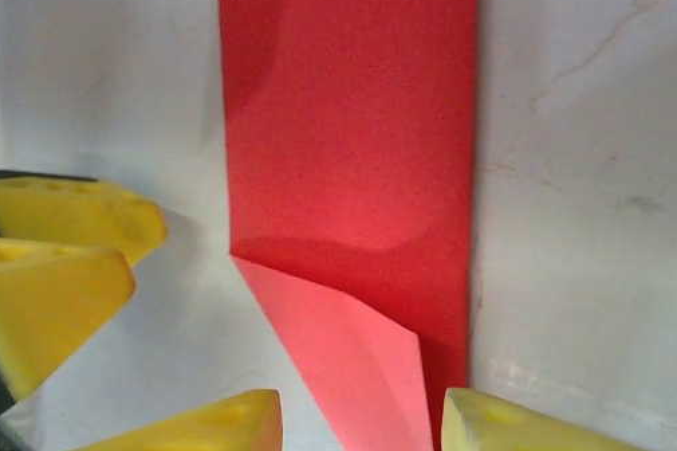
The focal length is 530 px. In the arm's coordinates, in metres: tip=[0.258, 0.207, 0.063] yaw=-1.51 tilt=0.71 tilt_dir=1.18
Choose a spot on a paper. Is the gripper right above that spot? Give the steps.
Paper: pixel (350, 18)
Going straight down, the gripper lands at: (488, 330)
Error right in the image ≈ -0.044 m
Error up in the image ≈ 0.081 m
Image right, in the arm's axes = (cos(yaw), sin(yaw)) = (cos(-1.51), sin(-1.51)) = (0.061, -0.998)
Image up, in the arm's axes = (-sin(yaw), cos(yaw)) = (0.998, 0.061)
Move = error right × image right + error up × image up = -0.044 × (0.061, -0.998) + 0.081 × (0.998, 0.061) = (0.078, 0.049) m
Target = tip + move = (0.258, 0.207) + (0.078, 0.049) = (0.336, 0.256) m
Length of the move = √(0.078² + 0.049²) = 0.092 m
Lined up (within 0.02 m)? 0.092 ≥ 0.02, so no
